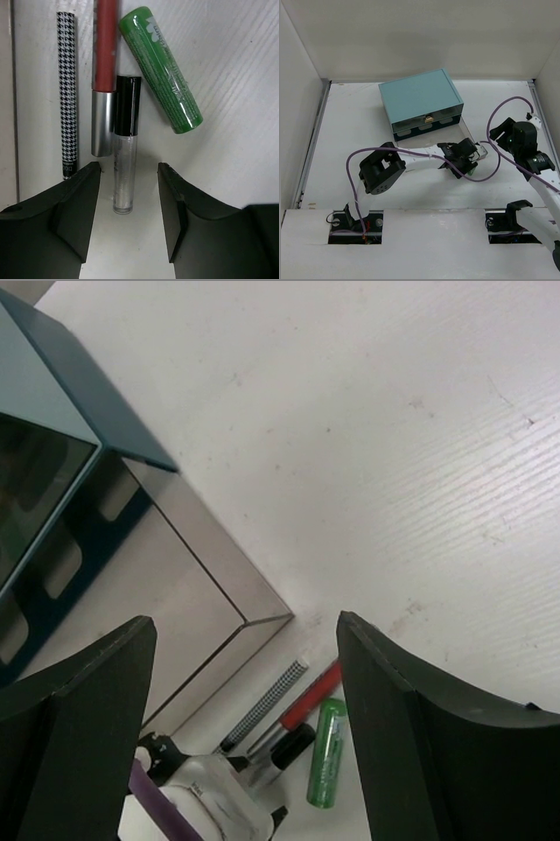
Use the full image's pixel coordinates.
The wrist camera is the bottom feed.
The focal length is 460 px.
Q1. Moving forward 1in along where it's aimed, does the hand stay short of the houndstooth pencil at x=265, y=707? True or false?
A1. true

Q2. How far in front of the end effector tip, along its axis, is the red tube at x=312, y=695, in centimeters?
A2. 4.9cm

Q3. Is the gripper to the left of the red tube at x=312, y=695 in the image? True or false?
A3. true

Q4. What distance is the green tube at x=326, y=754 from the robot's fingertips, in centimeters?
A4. 18.6cm

